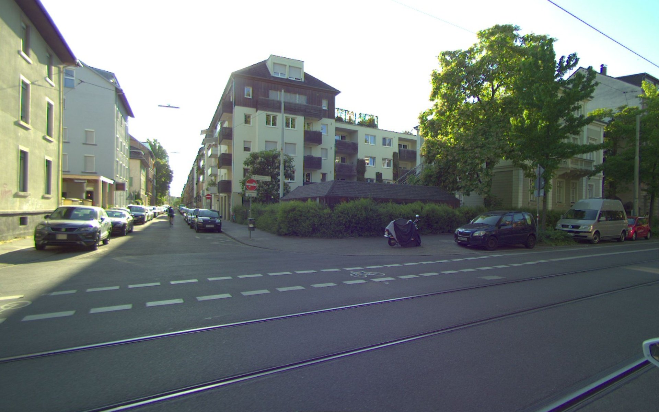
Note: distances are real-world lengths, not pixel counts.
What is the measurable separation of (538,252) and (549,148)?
858cm

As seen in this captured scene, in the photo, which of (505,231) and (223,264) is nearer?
(223,264)

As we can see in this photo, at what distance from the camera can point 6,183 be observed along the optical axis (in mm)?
13983

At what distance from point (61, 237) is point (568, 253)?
694 inches

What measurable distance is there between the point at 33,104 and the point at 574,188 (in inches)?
1542

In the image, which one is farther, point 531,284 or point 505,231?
point 505,231

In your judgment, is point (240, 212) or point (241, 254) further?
point (240, 212)

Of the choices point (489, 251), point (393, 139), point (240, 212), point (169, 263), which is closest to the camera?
point (169, 263)

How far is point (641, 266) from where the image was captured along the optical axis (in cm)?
930

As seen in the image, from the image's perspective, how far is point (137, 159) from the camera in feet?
211

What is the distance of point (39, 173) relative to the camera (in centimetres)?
1730

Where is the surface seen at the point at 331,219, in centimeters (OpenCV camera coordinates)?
(-2, 52, 1675)

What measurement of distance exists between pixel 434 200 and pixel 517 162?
24.9 feet

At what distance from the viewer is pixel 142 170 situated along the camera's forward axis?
71086mm

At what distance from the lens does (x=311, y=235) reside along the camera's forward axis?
16.5 meters

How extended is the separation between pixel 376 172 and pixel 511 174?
838 inches

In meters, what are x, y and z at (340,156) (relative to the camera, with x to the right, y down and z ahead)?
(1.21, -7.08, 47.60)

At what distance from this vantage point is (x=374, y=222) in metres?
17.0

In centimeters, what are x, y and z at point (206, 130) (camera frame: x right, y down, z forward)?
(-2130, -1273, 5731)

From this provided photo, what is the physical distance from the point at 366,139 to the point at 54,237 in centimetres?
3806

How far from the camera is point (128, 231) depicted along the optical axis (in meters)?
19.4

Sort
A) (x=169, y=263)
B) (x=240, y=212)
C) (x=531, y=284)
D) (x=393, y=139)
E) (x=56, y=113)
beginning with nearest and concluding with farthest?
(x=531, y=284) < (x=169, y=263) < (x=56, y=113) < (x=240, y=212) < (x=393, y=139)

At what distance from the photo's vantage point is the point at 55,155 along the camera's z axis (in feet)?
64.4
